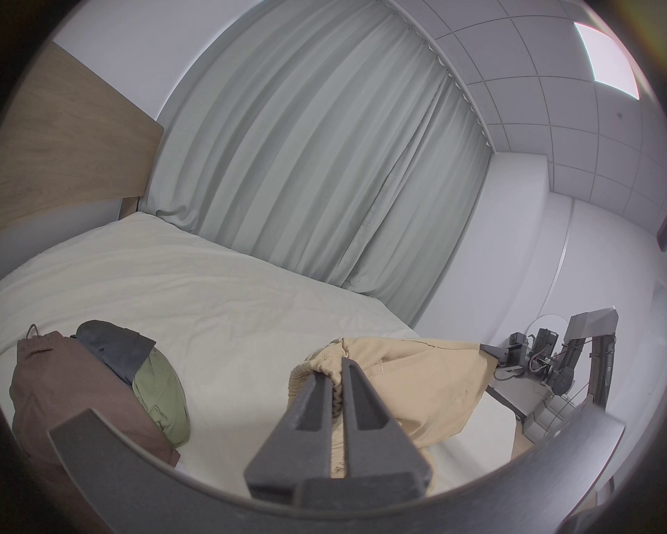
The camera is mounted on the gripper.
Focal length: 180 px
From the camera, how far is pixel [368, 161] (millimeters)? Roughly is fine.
1179 millimeters.
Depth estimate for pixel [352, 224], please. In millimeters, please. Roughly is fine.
1346 millimeters.
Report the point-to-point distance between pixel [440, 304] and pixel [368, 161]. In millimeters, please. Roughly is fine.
1765 millimeters.
